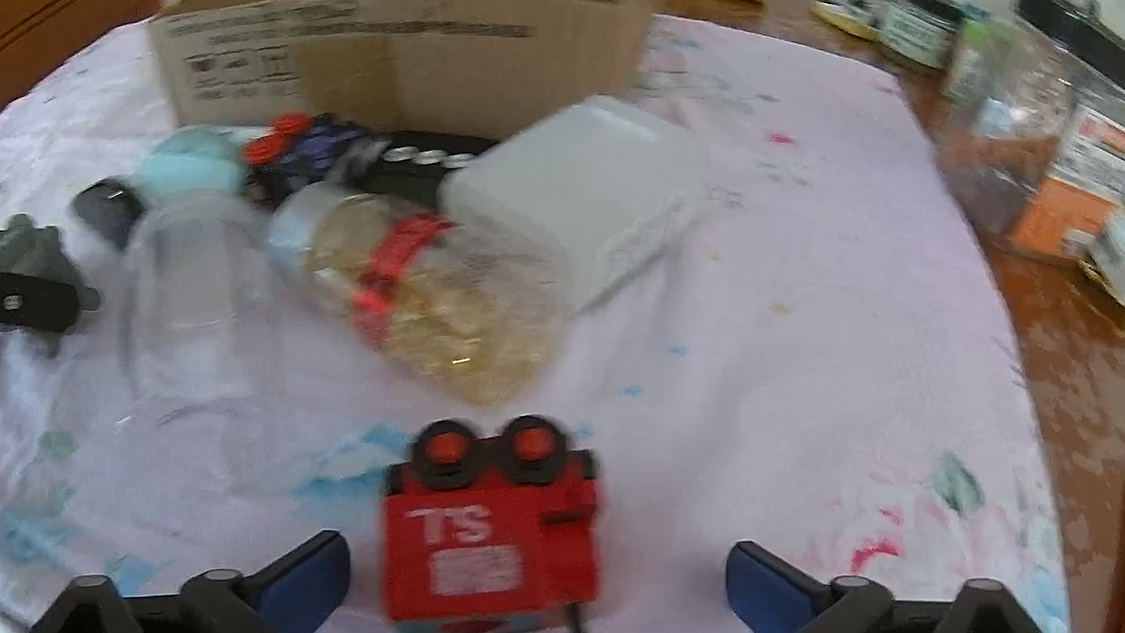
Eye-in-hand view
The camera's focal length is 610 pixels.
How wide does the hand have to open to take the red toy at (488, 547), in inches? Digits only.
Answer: 1.8
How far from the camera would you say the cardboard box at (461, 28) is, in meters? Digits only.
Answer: 0.213
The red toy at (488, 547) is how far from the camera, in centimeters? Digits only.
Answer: 12.5
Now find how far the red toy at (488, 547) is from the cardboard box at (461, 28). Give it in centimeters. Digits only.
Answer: 20.4
